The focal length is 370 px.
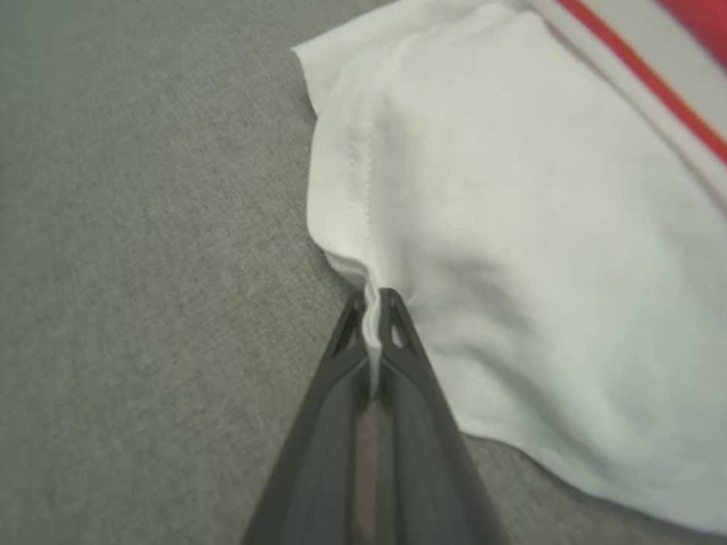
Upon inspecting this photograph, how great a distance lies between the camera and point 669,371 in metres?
0.079

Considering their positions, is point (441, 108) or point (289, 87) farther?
point (289, 87)

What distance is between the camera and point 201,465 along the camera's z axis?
0.087m

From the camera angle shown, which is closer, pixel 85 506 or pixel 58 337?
pixel 85 506

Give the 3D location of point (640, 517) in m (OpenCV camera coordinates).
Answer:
(0.059, 0.052, 0.078)

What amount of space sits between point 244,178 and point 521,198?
0.092 m

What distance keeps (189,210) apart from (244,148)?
0.106 feet

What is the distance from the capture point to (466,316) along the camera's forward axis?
8.7 centimetres

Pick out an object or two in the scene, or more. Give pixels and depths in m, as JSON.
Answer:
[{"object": "white hem", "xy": [361, 250], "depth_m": 0.101}]

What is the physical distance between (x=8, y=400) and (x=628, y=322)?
15.8cm

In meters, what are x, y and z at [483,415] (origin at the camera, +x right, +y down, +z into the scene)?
(0.027, 0.032, 0.084)

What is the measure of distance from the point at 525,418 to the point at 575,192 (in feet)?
0.173

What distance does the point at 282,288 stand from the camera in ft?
0.357

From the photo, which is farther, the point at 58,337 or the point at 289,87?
the point at 289,87

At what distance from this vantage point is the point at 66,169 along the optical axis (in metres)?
0.140

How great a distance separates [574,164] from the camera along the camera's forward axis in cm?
9.0

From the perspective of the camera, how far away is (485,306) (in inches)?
3.33

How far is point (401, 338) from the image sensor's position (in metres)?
0.087
